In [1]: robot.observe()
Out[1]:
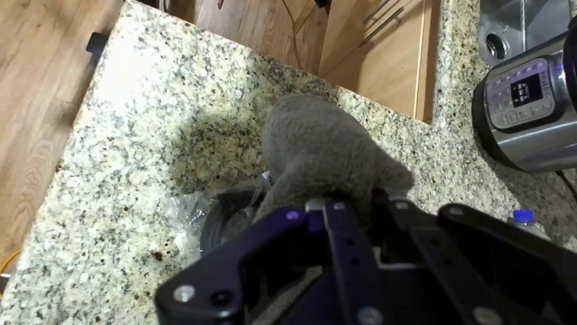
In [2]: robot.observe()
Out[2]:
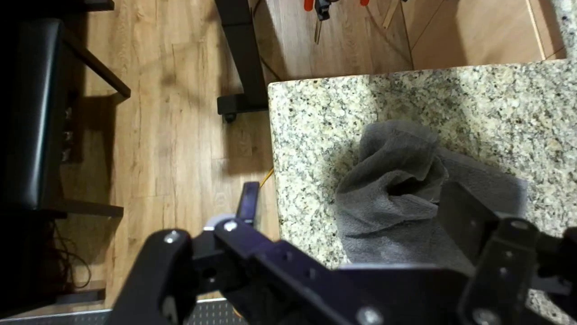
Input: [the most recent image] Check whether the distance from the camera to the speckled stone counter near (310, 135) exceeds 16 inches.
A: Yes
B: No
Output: A
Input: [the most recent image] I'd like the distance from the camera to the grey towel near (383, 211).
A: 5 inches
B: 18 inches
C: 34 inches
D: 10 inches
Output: B
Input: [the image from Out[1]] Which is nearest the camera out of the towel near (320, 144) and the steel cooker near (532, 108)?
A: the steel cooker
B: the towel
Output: B
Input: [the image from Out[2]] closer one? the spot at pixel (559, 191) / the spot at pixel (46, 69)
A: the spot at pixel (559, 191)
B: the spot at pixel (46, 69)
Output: A
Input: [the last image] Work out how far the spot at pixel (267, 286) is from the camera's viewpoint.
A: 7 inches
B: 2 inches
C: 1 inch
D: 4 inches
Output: D
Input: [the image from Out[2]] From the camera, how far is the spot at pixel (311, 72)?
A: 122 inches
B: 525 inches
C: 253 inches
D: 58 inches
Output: D
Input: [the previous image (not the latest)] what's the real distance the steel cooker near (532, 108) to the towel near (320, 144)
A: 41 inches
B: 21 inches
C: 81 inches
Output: B
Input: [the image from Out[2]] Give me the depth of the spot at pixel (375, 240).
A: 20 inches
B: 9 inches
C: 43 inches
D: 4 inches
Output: A
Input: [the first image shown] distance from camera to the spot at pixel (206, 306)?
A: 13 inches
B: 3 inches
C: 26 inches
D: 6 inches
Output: B
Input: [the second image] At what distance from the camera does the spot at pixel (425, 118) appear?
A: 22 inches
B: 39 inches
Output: A
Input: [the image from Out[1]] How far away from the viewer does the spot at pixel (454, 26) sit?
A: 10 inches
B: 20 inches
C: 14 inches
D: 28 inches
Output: D
